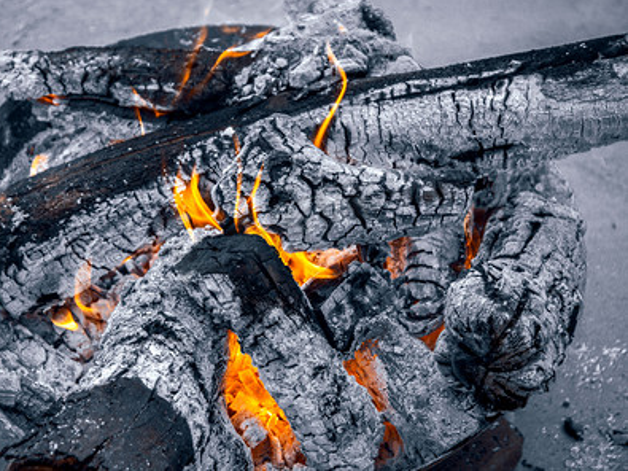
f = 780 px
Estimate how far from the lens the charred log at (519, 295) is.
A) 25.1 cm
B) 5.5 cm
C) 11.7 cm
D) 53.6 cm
D
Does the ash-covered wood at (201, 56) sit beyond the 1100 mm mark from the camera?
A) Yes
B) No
B
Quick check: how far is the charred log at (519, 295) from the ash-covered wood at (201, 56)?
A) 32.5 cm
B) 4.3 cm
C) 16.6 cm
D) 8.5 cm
A
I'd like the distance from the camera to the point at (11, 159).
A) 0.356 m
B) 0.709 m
B
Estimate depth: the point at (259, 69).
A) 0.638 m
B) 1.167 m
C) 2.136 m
A
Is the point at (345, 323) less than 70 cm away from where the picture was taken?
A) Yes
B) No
A
